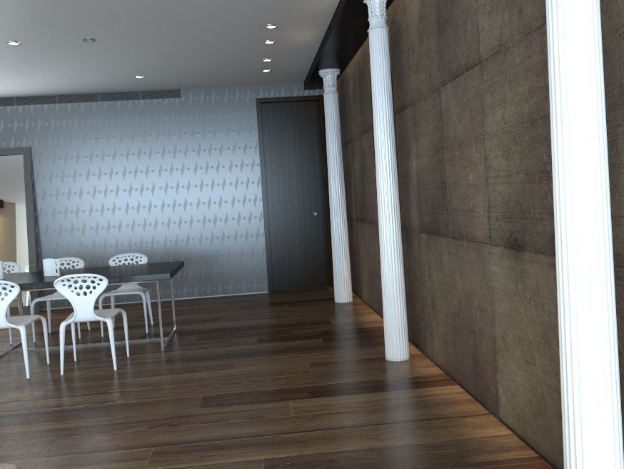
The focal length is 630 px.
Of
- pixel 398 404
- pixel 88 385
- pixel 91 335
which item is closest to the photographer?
pixel 398 404

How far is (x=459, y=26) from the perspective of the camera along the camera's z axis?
3766 millimetres

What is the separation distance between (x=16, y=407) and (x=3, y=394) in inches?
17.7

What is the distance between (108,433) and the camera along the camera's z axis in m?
3.79

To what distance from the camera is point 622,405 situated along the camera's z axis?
234cm

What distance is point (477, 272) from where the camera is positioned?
376cm

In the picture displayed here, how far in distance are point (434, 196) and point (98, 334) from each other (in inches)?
164

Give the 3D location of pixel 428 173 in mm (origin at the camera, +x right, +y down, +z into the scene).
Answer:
(855, -447, 4635)

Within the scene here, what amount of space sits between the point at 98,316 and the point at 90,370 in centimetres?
45

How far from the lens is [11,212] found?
874 centimetres

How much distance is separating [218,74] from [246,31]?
205cm

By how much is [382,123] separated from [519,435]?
2550 mm

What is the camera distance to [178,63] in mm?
7368

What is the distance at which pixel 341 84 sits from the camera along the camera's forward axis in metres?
8.40

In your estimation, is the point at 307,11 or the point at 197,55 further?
the point at 197,55

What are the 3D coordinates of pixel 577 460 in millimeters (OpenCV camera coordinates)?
(870, 741, 2089)

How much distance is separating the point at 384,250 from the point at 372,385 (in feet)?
3.61

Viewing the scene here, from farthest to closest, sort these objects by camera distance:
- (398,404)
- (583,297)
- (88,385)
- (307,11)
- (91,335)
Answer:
(91,335) > (307,11) > (88,385) > (398,404) > (583,297)

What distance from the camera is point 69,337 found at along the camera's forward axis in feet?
22.4

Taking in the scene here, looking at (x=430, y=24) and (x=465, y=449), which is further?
(x=430, y=24)

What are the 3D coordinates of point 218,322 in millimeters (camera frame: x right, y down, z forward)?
(-1055, 990, 7121)

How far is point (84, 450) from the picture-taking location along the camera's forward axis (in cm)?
354

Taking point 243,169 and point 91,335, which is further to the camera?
point 243,169
